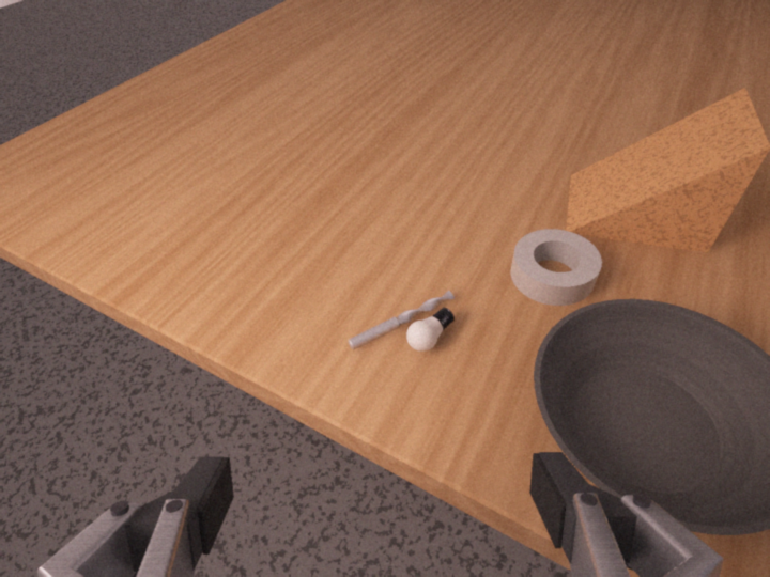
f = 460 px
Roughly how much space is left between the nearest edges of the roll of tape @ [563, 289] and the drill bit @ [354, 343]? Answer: About 4.6 centimetres.
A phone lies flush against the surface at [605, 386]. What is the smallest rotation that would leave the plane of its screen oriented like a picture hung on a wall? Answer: About 90 degrees.
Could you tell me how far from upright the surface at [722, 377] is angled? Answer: About 39 degrees.
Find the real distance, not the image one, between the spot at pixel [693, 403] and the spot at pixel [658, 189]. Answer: About 14.9 centimetres.
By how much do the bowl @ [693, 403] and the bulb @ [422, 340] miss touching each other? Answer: About 6.3 centimetres.
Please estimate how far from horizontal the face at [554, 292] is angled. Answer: About 89 degrees.
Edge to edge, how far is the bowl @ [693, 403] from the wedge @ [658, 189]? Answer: About 9.3 centimetres.
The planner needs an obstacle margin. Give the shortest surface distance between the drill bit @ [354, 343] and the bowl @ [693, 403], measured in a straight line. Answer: About 7.8 centimetres.
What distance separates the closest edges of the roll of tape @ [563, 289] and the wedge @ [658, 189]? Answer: About 2.1 centimetres.
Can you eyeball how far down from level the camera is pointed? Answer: About 47 degrees.
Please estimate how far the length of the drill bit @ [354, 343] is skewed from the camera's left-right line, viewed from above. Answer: About 29 degrees.
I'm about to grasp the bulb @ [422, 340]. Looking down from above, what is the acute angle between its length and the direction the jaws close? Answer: About 42 degrees.
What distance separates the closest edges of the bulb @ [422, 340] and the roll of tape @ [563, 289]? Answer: About 5.8 centimetres.
